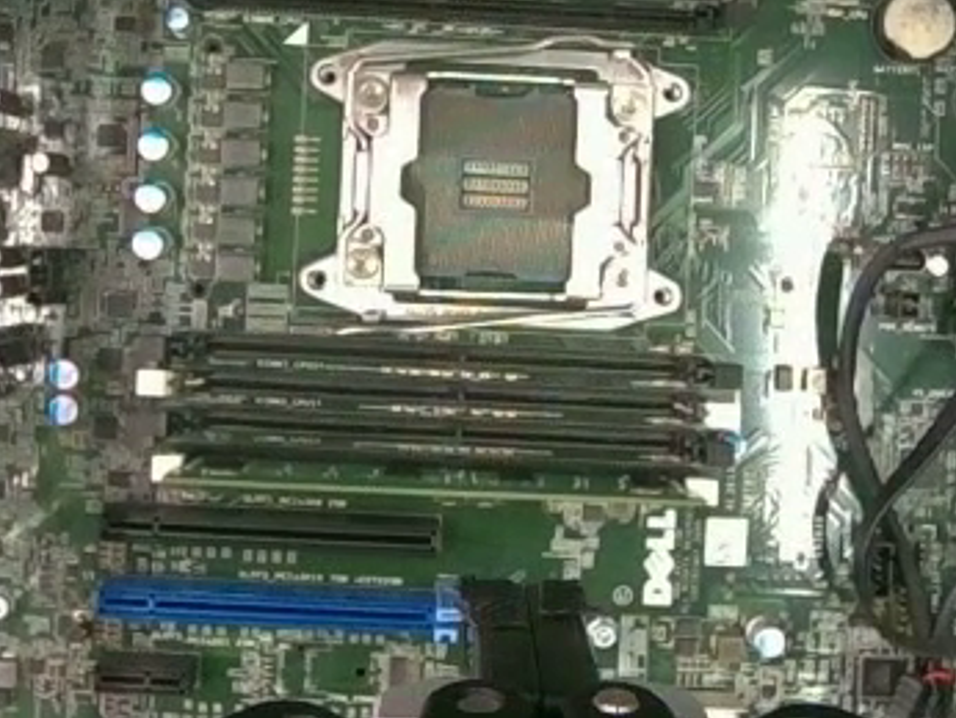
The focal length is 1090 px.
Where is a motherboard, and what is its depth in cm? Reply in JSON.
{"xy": [385, 202], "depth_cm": 29.6}
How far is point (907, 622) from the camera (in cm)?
29.8
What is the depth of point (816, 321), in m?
0.30
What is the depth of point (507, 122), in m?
0.30
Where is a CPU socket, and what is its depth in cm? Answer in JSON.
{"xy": [495, 164], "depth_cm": 29.8}
